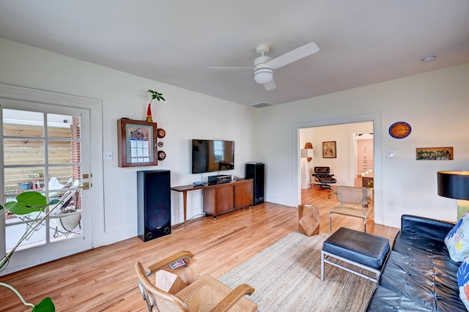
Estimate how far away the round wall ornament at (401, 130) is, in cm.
349.0
